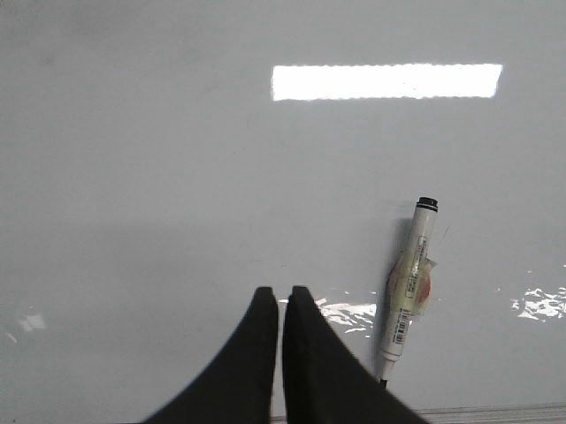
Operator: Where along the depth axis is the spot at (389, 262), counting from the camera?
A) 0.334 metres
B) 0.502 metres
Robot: A) 0.334 metres
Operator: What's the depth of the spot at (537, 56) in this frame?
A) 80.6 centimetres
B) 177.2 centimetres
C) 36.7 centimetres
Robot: C) 36.7 centimetres
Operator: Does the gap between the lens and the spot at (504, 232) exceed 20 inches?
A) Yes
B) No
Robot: B) No
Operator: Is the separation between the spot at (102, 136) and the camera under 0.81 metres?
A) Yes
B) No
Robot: A) Yes
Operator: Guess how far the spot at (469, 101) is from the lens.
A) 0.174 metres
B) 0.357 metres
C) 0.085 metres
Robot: B) 0.357 metres
